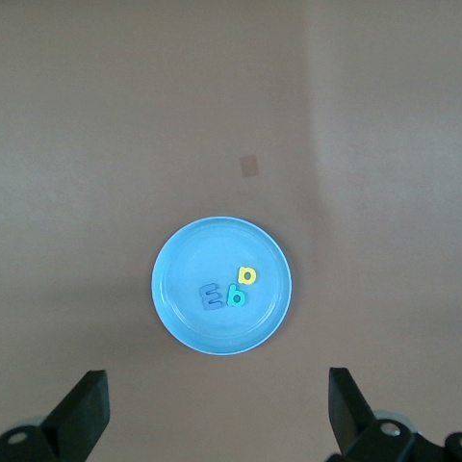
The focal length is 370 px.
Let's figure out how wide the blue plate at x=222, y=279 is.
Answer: Somewhere near 19.6 cm.
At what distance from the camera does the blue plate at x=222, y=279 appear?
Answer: Close to 54.5 cm.
